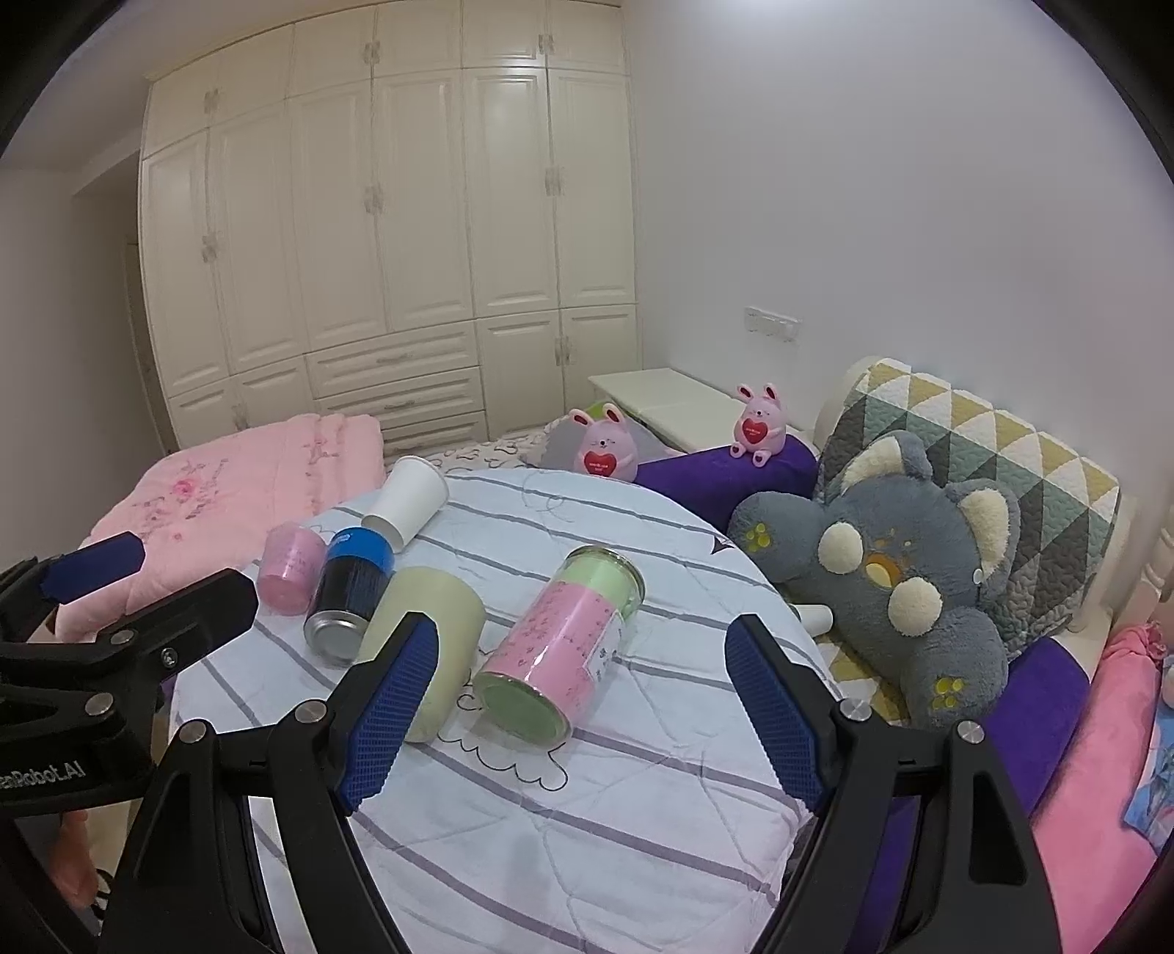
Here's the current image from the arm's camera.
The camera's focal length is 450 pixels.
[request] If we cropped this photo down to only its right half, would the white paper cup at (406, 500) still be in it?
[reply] No.
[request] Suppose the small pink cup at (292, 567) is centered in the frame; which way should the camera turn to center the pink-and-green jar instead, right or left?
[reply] Right.
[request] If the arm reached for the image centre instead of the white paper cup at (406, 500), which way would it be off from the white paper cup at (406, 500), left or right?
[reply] Right.
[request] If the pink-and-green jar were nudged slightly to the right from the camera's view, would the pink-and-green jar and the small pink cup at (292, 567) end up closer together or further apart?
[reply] Further apart.
